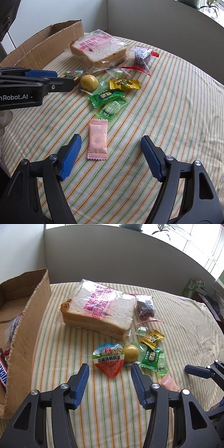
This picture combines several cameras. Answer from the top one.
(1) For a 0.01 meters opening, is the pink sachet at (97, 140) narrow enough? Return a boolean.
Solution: False
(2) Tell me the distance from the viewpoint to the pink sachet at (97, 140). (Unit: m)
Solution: 0.118
